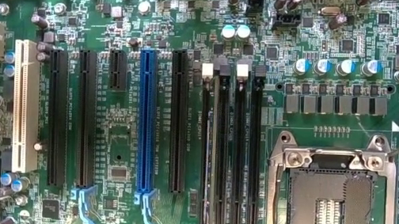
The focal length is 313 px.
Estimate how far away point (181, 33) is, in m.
0.20
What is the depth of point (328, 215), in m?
0.19
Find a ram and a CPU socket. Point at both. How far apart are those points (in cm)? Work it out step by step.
Ram: at (215, 164), depth ≈ 19.8 cm
CPU socket: at (330, 211), depth ≈ 19.3 cm
Gap in the image plane ≈ 7.7 cm
Depth gap = 19.8 − 19.3 = 0.5 cm
Straight-line distance = √(gap in the image plane² + depth gap²) = √(7.7² + 0.5²) = 7.7 cm
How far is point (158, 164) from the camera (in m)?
0.21
